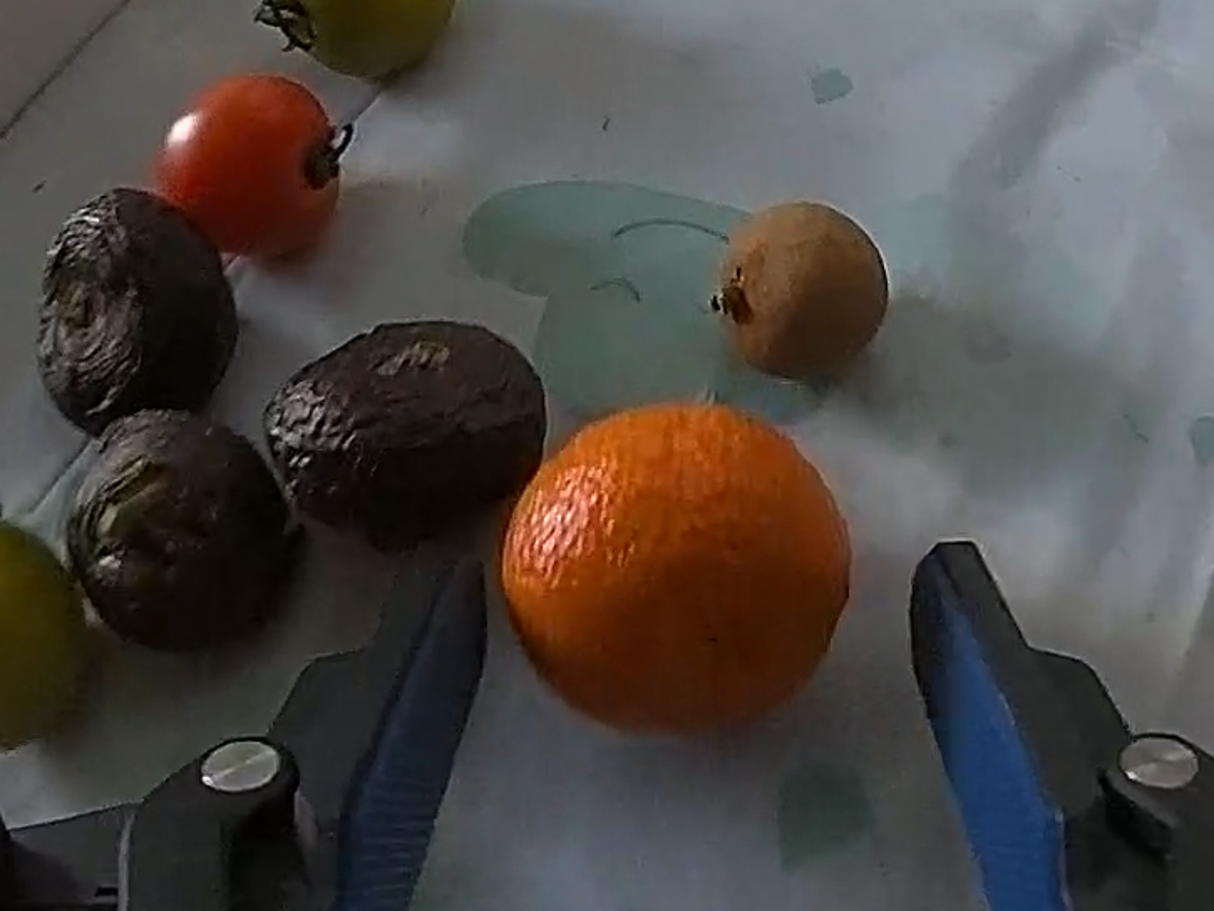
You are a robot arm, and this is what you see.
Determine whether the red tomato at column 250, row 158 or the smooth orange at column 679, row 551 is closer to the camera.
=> The smooth orange
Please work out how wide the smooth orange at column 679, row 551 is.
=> ~3.8 cm
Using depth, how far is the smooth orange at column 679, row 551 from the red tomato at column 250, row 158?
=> ~10.0 cm
